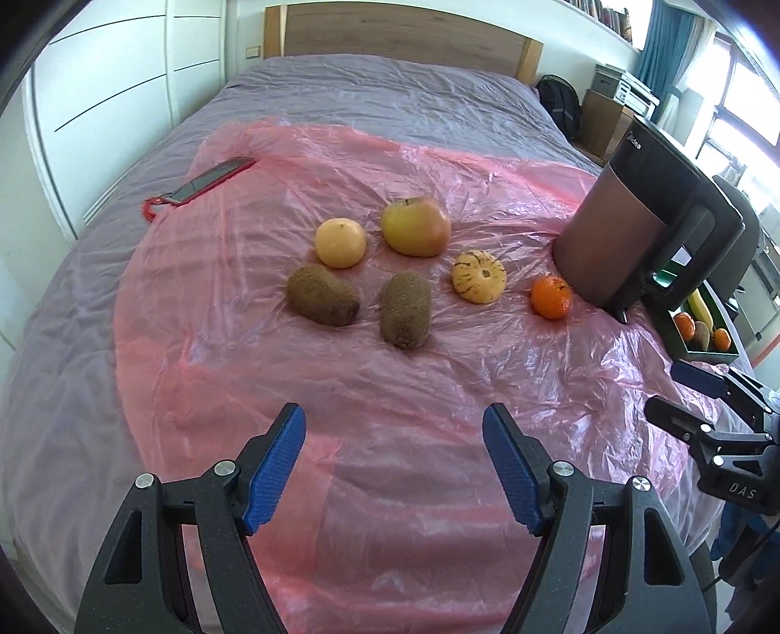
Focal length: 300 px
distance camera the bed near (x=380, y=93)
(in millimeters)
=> Depth: 771 mm.
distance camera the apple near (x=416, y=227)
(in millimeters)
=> Depth: 283 mm.
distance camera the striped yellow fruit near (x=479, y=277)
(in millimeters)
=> Depth: 266 mm.
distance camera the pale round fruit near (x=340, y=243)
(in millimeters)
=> Depth: 269 mm.
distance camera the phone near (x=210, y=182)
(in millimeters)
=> Depth: 364 mm.
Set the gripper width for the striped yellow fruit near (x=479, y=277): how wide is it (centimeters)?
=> Probably around 5.4 cm.
